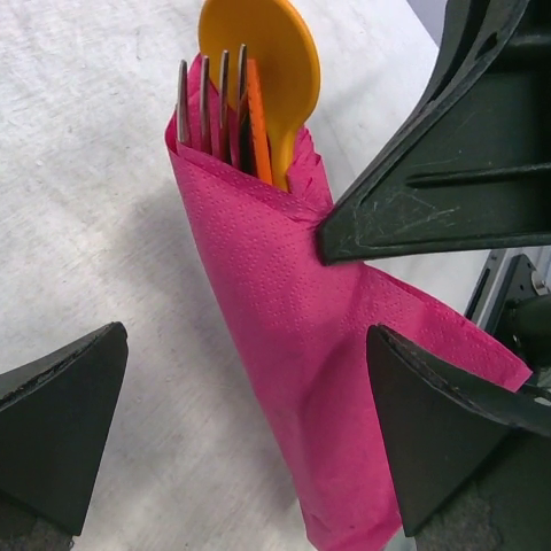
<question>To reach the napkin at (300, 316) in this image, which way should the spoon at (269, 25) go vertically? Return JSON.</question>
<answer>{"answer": "down"}</answer>
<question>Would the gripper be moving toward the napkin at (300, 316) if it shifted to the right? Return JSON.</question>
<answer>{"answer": true}</answer>
